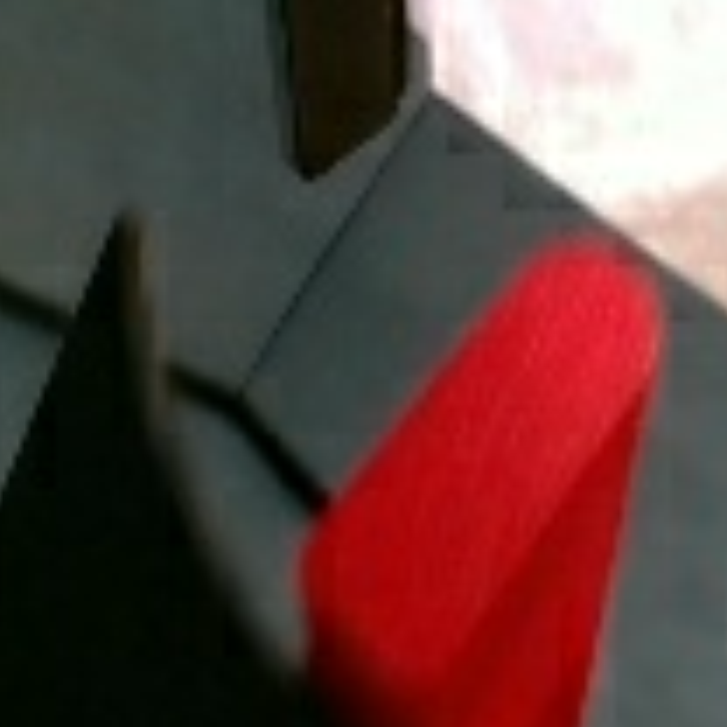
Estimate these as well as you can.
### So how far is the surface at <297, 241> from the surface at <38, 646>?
About 37.0 centimeters.

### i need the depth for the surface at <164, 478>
About 14.6 centimeters.

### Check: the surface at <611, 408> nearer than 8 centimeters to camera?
No.

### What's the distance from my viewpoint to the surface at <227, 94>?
About 49.7 centimeters.

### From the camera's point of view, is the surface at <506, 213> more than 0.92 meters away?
No.

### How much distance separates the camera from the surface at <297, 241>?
About 51.8 centimeters.

